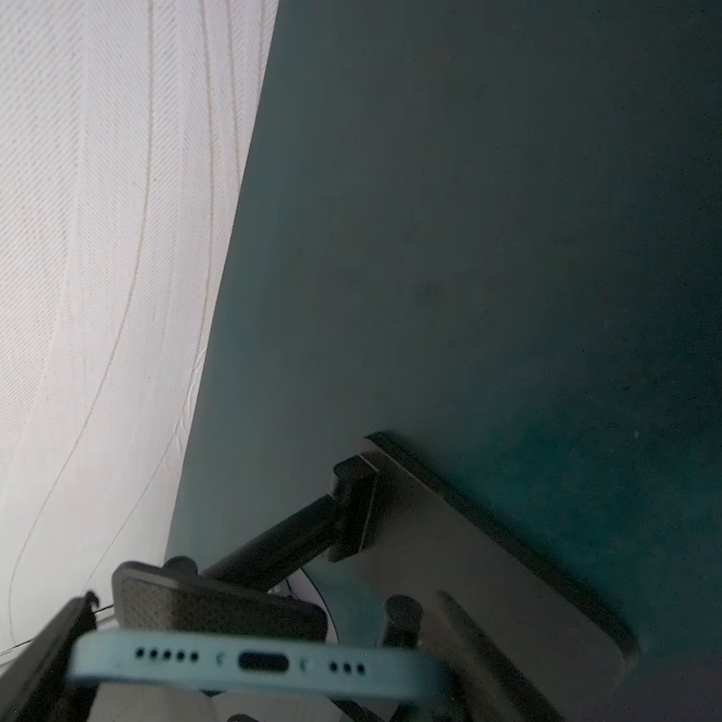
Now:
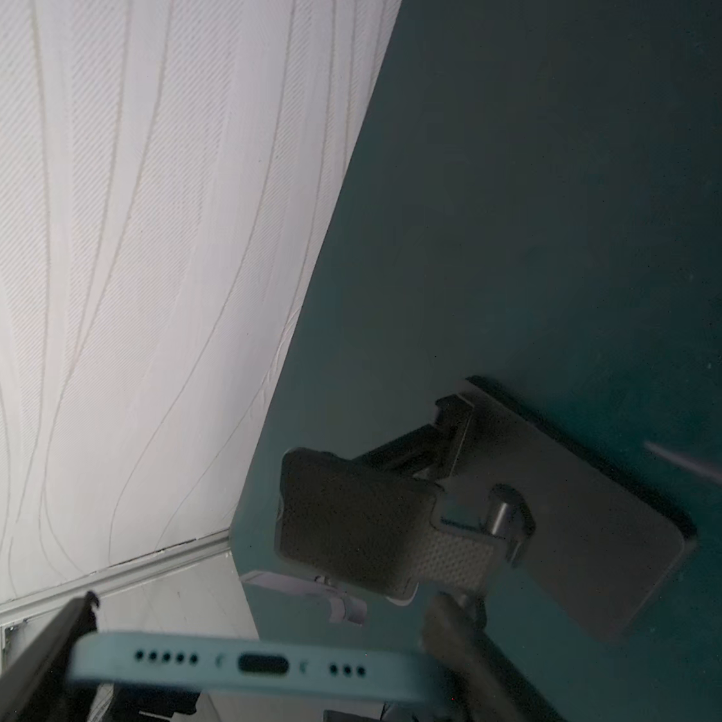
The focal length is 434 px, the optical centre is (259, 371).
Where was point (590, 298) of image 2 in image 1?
[494, 345]
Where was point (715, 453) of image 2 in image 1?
[652, 546]
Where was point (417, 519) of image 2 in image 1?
hidden
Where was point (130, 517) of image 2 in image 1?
[33, 588]
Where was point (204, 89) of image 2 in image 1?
[46, 96]
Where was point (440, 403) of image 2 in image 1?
[338, 469]
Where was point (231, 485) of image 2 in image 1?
[154, 538]
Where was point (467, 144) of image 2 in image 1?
[352, 164]
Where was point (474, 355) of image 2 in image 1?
[376, 408]
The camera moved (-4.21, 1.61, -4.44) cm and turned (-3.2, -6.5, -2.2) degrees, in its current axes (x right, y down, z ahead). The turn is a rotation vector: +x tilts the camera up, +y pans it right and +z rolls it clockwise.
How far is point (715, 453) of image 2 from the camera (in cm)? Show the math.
Match in image 1: (652, 546)
Lens distortion: small, but non-square pixels can throw off triangulation
Estimated depth: about 15.4 cm
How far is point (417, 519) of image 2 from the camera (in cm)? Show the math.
Match in image 1: hidden, so can't triangulate
Estimated depth: about 17.5 cm
